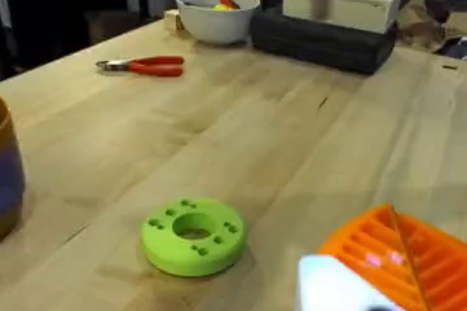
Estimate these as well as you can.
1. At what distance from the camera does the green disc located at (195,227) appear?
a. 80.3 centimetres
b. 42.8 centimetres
b.
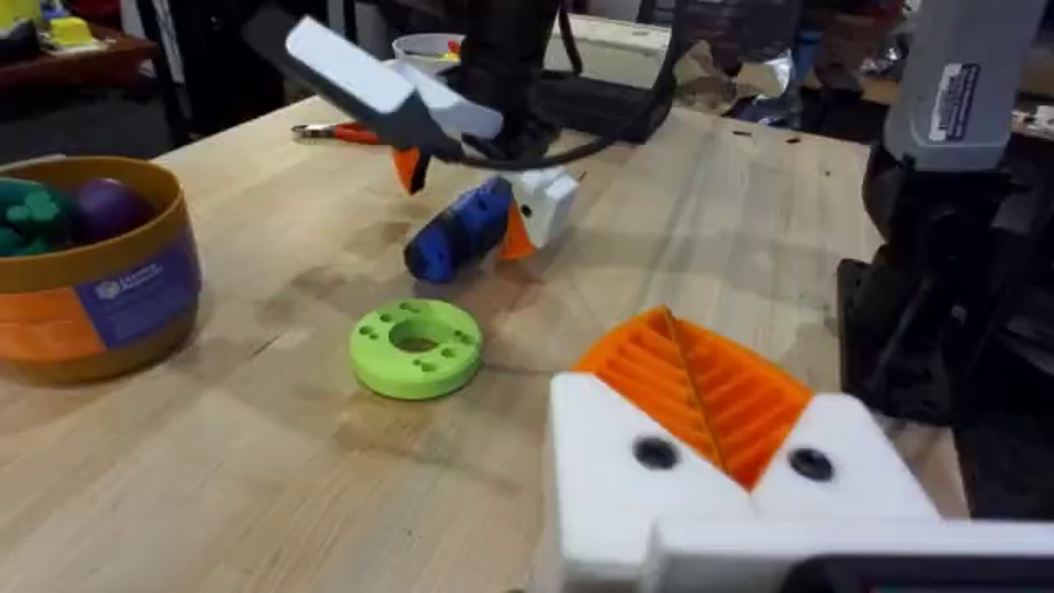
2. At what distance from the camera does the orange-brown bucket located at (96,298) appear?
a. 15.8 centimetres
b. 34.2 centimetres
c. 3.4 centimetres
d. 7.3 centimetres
b.
